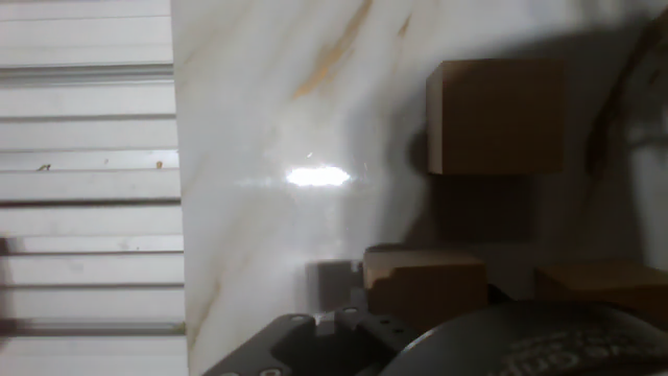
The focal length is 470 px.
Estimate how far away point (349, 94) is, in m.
0.247
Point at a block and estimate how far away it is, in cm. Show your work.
Location: (495, 97)
Edges: (495, 60), (495, 173)
Apparent size = 173 − 60 = 113 px
True size ≈ 4.7 cm
Depth = focal length × true size / apparent size = 470 × 4.7 / 113 = 19.5 cm
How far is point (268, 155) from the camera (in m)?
0.250
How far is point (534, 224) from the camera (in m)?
0.249
